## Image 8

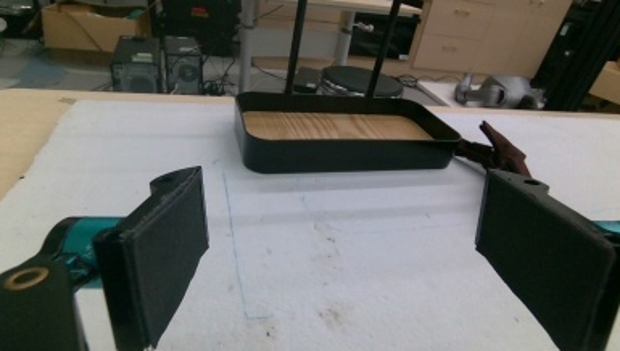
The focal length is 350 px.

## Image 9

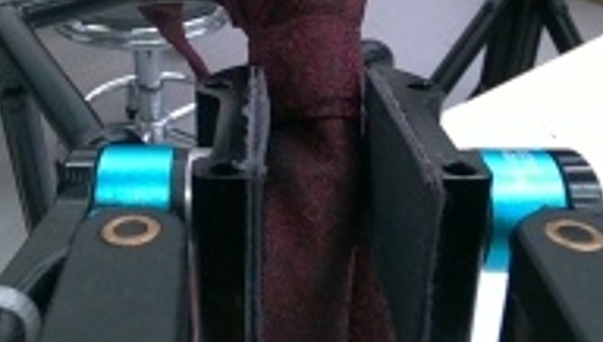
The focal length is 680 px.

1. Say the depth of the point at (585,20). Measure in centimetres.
194.0 cm
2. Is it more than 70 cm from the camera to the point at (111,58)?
Yep
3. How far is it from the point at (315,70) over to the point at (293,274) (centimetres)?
3.0 cm
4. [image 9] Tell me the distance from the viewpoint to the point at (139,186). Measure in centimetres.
7.9 cm
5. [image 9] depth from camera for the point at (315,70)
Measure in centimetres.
10.3 cm
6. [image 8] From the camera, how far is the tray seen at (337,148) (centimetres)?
28.0 cm
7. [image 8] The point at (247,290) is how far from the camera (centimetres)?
18.3 cm
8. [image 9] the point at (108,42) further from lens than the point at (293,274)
Yep
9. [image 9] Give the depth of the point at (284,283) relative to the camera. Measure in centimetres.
9.7 cm
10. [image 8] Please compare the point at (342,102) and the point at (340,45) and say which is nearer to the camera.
The point at (342,102)
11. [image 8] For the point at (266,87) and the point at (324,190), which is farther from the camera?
The point at (266,87)
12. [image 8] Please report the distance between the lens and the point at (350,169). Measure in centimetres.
29.7 cm
